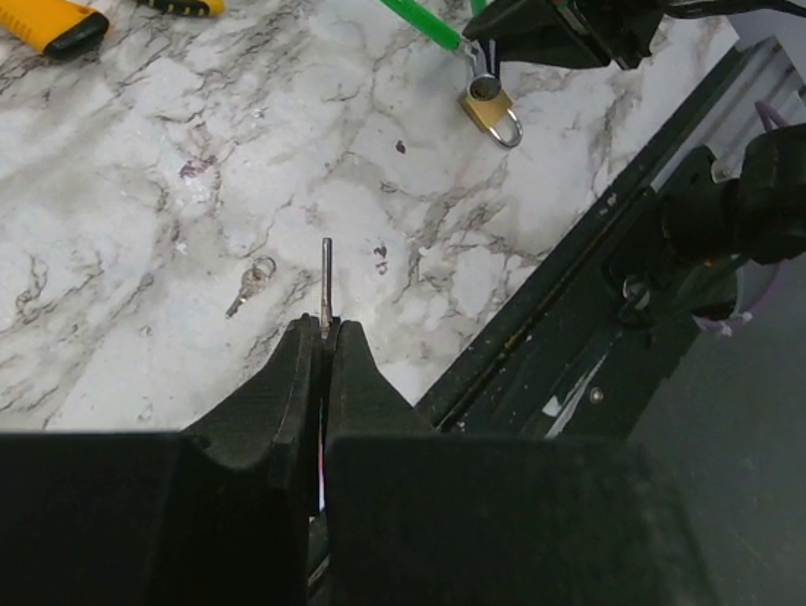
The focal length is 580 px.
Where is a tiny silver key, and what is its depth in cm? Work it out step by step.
Pixel: (251, 285)
Edge pixels: (227, 317), (270, 257)
Size in pixels = sqrt((270 - 227)^2 + (317 - 257)^2) = 74 px
Actual size ≈ 4.5 cm
Distance from the camera = focal length * actual size / size in pixels = 580 * 4.5 / 74 = 35.3 cm
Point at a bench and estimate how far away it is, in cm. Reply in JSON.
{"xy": [56, 267], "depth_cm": 30.8}
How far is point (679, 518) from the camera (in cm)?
3.2
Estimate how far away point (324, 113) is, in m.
0.392
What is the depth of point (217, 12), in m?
0.363
